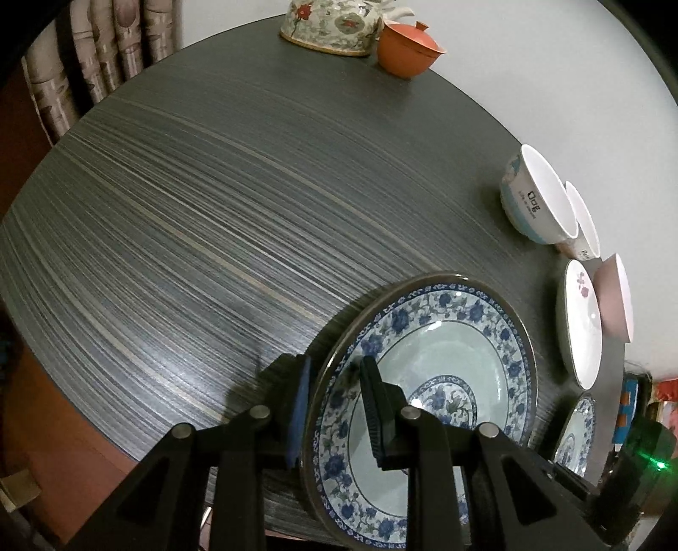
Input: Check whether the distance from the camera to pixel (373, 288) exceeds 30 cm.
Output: nope
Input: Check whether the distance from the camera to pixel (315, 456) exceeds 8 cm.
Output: yep
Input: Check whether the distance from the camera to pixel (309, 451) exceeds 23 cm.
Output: nope
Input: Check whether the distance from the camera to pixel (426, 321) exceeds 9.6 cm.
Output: yep
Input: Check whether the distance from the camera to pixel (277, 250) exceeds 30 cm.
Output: nope
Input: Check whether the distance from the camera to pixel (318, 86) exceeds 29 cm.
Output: nope
